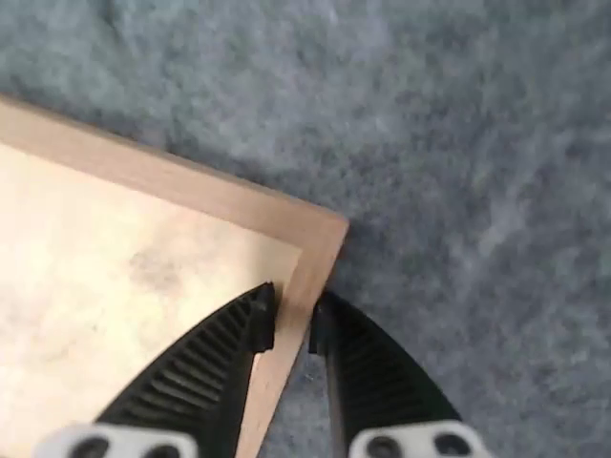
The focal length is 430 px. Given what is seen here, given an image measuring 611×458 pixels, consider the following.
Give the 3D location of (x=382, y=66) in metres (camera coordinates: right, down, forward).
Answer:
(0.021, -0.041, 0.112)

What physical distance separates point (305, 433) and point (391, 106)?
11.0cm

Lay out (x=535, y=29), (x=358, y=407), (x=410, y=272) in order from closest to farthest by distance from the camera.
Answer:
(x=358, y=407)
(x=535, y=29)
(x=410, y=272)

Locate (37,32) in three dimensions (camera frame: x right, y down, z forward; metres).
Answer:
(-0.067, -0.049, 0.111)

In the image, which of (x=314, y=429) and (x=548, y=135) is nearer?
(x=548, y=135)

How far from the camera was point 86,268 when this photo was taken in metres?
0.124

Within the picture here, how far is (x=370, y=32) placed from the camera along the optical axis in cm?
10.9

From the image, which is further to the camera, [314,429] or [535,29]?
[314,429]

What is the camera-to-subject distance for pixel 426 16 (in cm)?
10.7

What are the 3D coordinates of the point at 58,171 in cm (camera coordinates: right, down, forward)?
(-6.4, -1.4, 11.6)

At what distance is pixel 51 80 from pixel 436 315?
5.00 inches

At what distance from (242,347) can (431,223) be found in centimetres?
6.3

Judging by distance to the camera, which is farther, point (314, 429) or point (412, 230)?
point (314, 429)

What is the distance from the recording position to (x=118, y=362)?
134mm

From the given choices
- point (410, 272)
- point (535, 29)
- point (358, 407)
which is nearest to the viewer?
point (358, 407)

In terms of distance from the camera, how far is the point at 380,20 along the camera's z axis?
0.108 metres

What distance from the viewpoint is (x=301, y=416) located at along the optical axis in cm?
14.6

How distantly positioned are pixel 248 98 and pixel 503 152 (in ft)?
0.229

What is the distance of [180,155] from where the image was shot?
120mm

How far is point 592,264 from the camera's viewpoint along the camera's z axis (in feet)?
0.413

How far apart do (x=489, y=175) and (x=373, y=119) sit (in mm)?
35

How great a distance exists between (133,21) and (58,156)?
0.039 metres

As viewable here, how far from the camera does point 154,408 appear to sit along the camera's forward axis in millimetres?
82
